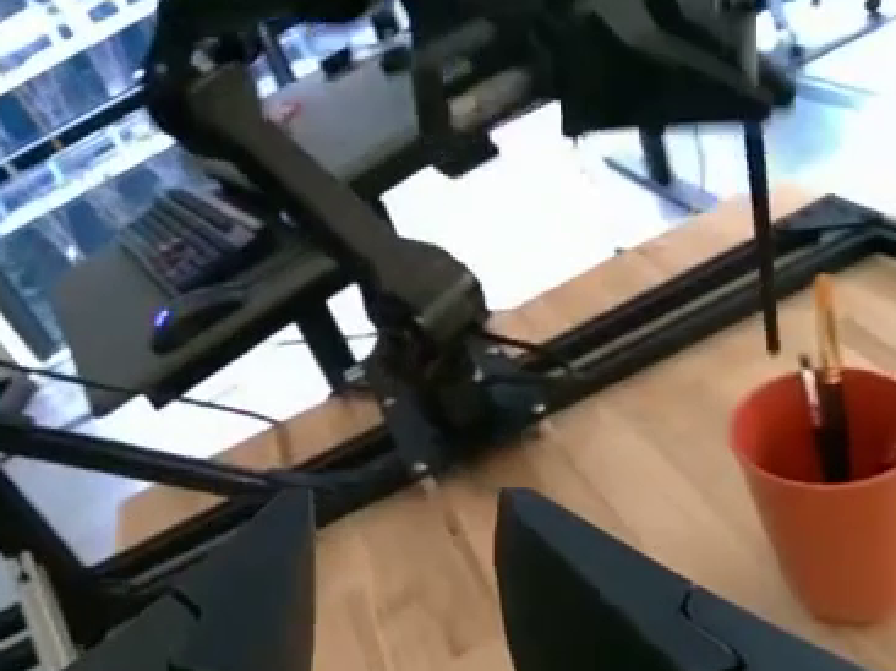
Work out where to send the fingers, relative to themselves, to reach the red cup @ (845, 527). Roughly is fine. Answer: right: 225 millimetres / down: 140 millimetres / forward: 226 millimetres
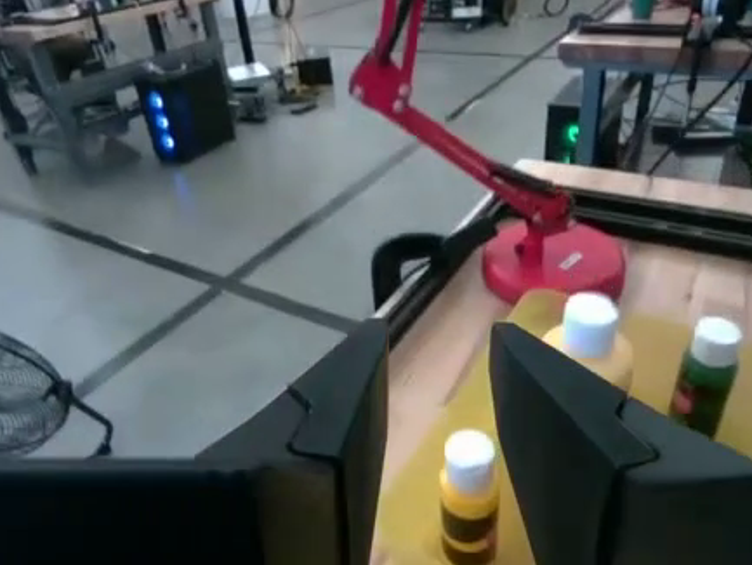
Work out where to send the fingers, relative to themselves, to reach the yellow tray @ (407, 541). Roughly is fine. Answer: left: 2 millimetres / down: 202 millimetres / forward: 145 millimetres
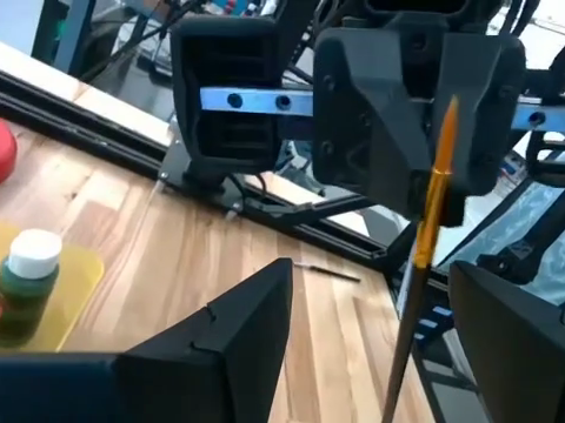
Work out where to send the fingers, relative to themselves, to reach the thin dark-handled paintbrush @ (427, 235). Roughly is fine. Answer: right: 14 millimetres / up: 17 millimetres / back: 8 millimetres
